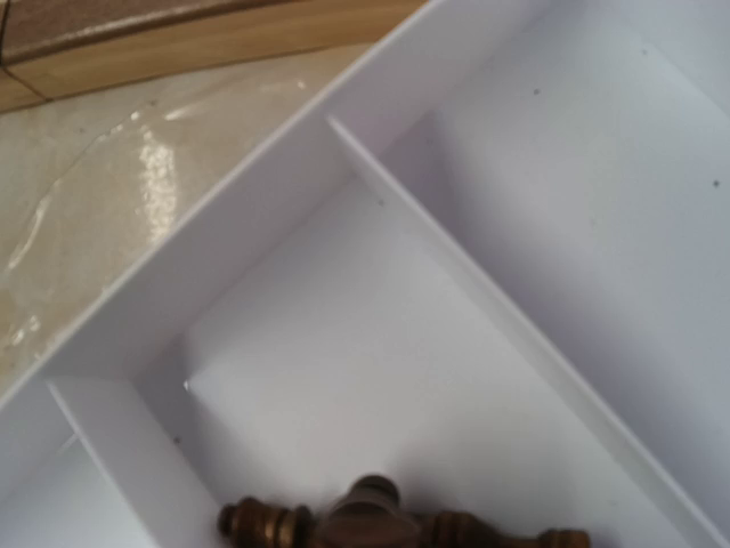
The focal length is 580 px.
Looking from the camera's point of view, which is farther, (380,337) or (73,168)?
(73,168)

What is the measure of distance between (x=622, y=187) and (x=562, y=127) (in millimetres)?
20

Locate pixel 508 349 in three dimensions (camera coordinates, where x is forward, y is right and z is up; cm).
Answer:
(12.7, 3.3, -1.7)

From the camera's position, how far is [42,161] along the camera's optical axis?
0.16 meters

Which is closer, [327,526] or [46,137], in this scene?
[327,526]

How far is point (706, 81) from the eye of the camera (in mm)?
125

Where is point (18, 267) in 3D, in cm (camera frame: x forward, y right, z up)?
(15.7, -10.1, 0.2)

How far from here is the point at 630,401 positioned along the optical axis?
120 mm

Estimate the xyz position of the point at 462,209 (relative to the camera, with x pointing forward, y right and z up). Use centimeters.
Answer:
(13.4, 2.4, 1.5)

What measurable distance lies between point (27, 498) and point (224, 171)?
0.10 meters

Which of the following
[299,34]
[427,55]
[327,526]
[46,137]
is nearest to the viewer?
[327,526]

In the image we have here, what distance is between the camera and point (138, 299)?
0.12 meters

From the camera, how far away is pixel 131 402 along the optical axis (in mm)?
134

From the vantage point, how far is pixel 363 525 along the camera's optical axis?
0.284ft

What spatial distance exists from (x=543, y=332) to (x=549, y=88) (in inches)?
2.35

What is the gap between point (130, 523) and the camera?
133mm

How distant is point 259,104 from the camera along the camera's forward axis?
0.15 m

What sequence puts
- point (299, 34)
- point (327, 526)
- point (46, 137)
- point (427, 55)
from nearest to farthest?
1. point (327, 526)
2. point (427, 55)
3. point (299, 34)
4. point (46, 137)

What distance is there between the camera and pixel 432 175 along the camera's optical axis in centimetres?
13.7

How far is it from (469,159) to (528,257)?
0.03 meters

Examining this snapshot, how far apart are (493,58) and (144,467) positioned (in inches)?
5.02

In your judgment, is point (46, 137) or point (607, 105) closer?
point (607, 105)

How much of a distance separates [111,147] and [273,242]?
62 millimetres
